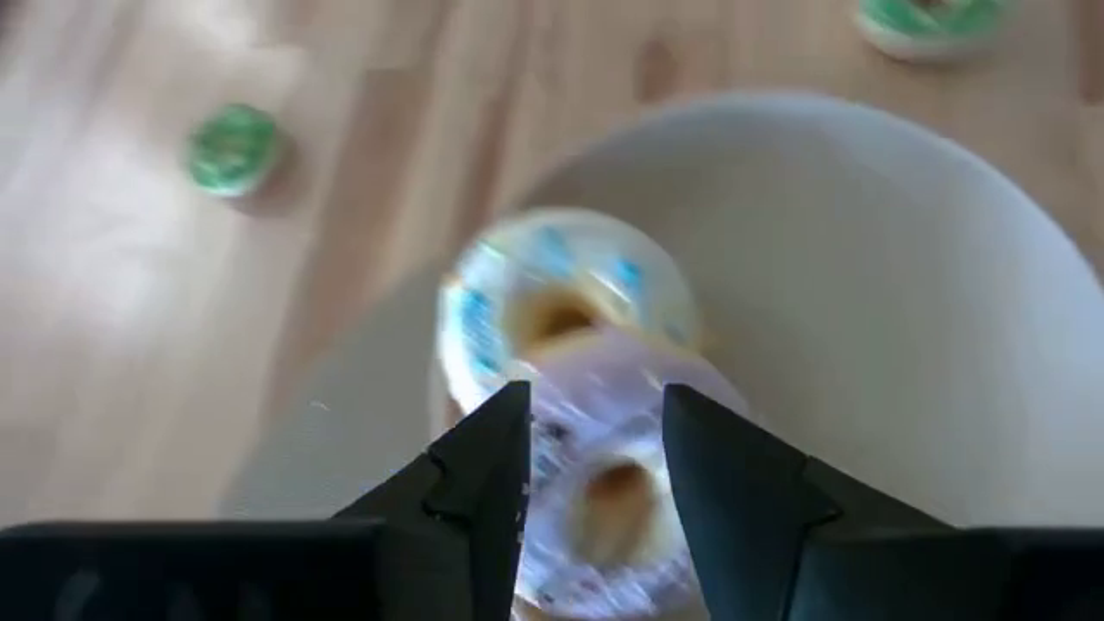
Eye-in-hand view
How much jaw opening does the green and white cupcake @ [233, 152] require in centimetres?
4.8
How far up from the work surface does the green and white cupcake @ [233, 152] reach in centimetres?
1.8
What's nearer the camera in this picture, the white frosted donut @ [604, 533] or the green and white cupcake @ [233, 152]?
white frosted donut
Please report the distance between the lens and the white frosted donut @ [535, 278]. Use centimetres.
17.5
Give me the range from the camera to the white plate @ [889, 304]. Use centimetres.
19.0
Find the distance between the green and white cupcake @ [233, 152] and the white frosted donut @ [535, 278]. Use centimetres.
18.9
